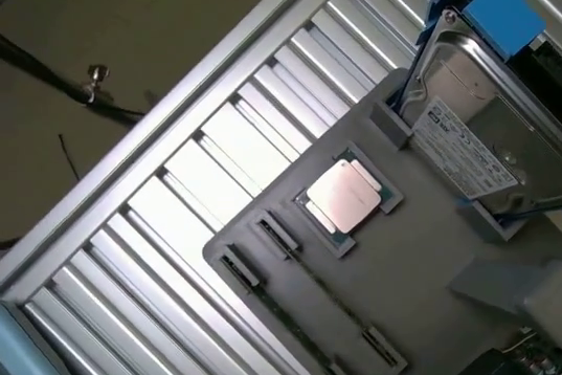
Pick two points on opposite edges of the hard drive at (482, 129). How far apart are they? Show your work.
True size ≈ 9.9 cm
Endpoints: (417, 61), (555, 207)
Size in pixels = √((555 - 417)² + (207 - 61)²) = 201 px
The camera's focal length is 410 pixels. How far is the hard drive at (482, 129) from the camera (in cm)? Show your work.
Distance = focal length · true size / size in pixels = 410 · 9.9 / 201 = 20.2 cm
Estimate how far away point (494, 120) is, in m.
0.183
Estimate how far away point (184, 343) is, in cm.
31.2
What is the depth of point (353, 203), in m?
0.291
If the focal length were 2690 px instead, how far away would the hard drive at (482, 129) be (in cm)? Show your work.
Distance = focal length · true size / size in pixels = 2690 · 9.9 / 201 = 132.5 cm
